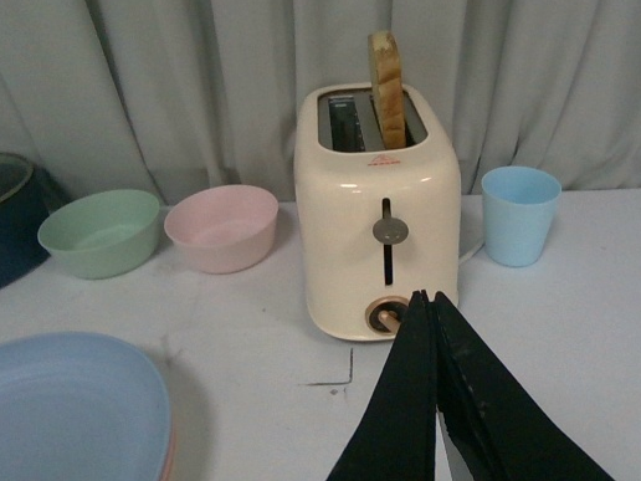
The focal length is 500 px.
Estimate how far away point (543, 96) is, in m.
0.538
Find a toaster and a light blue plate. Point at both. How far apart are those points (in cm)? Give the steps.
Toaster: at (380, 209), depth ≈ 34.9 cm
Light blue plate: at (71, 407), depth ≈ 37.6 cm
Difference in the image plane ≈ 28.2 cm
Depth difference = 37.6 − 34.9 = 2.7 cm
Total distance = √(difference in the image plane² + depth difference²) = √(28.2² + 2.7²) = 28.3 cm
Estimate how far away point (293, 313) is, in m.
0.463
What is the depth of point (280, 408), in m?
0.374
